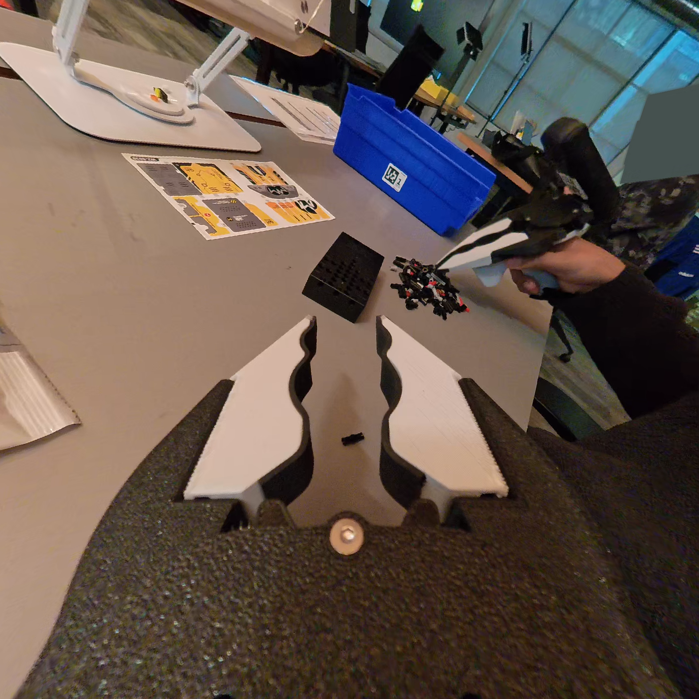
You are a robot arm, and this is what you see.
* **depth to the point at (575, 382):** 2154 millimetres
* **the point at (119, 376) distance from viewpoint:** 162 millimetres
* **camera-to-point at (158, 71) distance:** 428 millimetres
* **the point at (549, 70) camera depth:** 4782 millimetres
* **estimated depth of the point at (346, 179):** 508 millimetres
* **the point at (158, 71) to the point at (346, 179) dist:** 306 millimetres
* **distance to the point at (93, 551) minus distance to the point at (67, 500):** -70 millimetres
